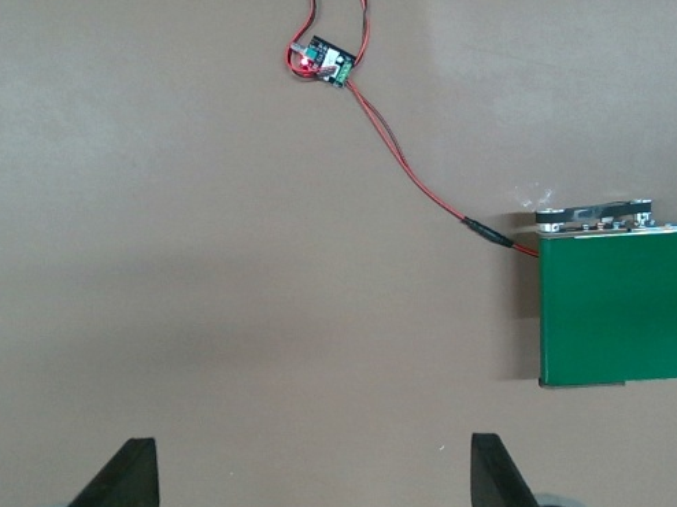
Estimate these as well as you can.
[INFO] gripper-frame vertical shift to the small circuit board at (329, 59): 21.8 cm up
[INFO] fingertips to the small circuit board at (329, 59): 45.0 cm
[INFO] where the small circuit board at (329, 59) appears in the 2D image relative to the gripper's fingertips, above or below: above
